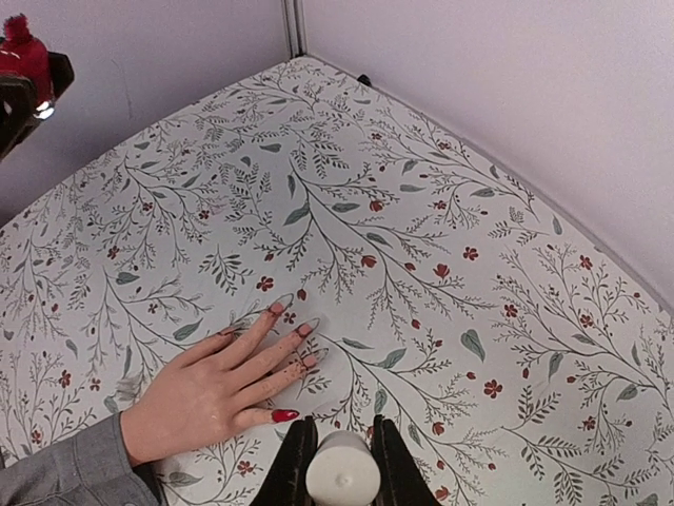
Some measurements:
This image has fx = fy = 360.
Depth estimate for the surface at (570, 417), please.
roughly 25.3 cm

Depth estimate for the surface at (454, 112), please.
roughly 48.1 cm

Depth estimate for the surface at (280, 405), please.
roughly 28.1 cm

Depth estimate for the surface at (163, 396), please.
roughly 25.4 cm

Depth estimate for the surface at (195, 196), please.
roughly 42.3 cm

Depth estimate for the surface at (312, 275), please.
roughly 35.2 cm

